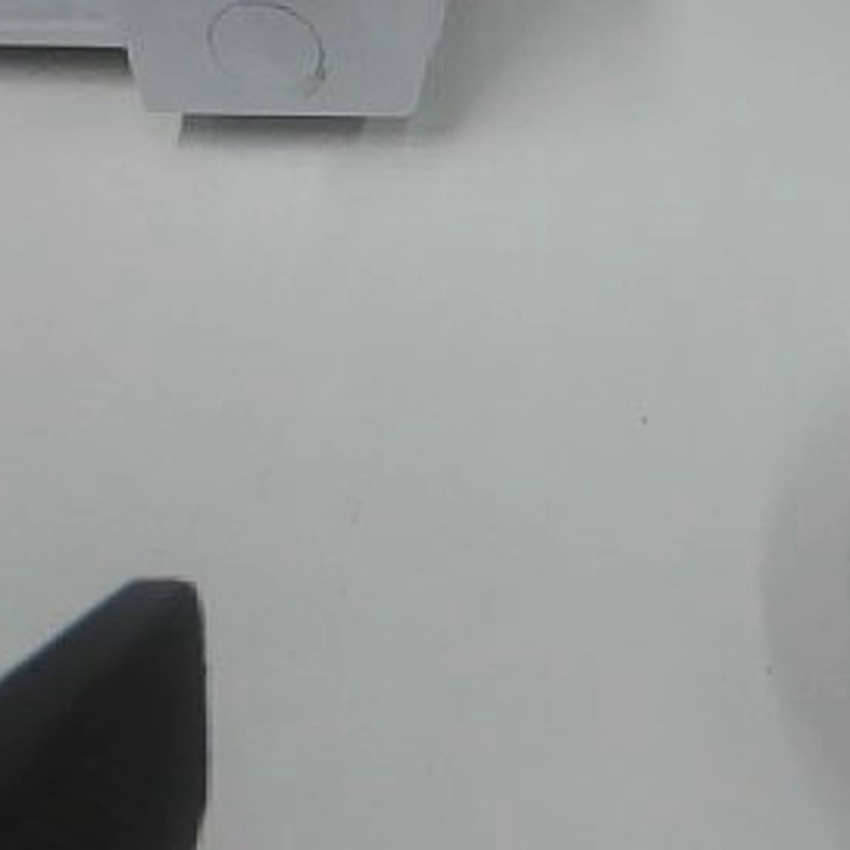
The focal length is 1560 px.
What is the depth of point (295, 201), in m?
0.502
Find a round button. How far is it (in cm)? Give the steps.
Pixel: (260, 45)
Opposite edges: (209, 41), (324, 51)
Span in the image = sqrt((324 - 209)^2 + (51 - 41)^2) = 115 px
True span ≈ 3.5 cm
Distance = focal length * true span / span in the image = 1560 * 3.5 / 115 = 47.5 cm
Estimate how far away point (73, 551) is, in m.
0.411
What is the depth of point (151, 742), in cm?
10.4
